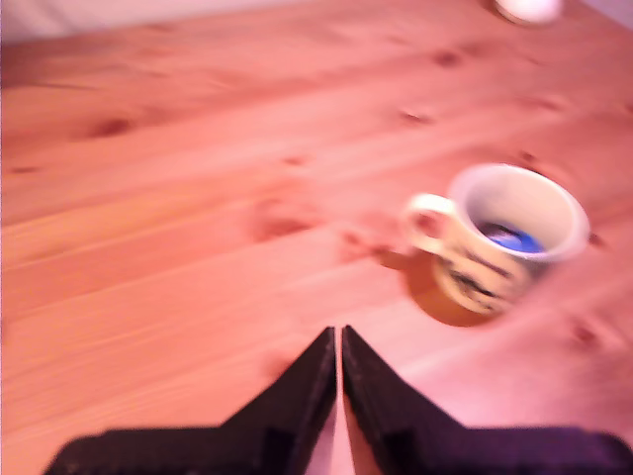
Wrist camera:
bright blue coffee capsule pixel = (513,238)
